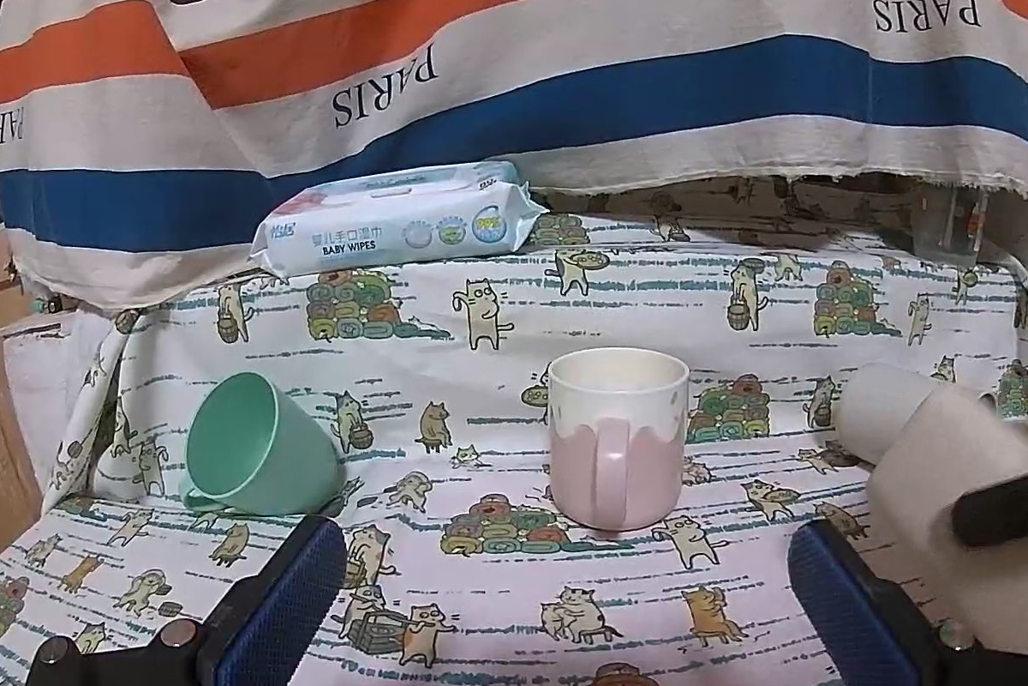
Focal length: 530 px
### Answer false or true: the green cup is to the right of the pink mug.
false

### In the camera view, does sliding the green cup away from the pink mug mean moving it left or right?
left

